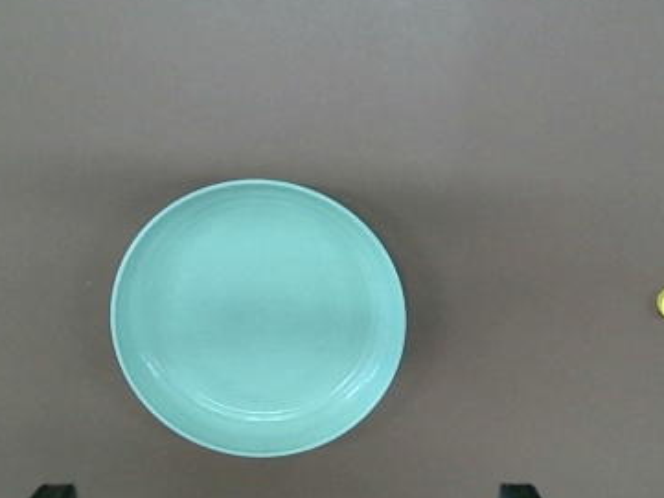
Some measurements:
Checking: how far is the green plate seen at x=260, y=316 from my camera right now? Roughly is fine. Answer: ~0.50 m
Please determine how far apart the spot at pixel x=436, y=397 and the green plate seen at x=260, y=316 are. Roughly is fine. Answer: ~0.14 m
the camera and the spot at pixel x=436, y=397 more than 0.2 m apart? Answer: yes
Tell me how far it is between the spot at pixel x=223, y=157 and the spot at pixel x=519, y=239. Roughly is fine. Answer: ~0.21 m
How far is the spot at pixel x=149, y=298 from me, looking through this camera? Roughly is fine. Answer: ~0.49 m
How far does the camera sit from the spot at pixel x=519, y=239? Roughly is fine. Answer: ~0.49 m
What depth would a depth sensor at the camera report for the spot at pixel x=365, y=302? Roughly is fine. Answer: ~0.50 m
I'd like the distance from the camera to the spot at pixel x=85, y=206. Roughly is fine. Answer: ~0.48 m
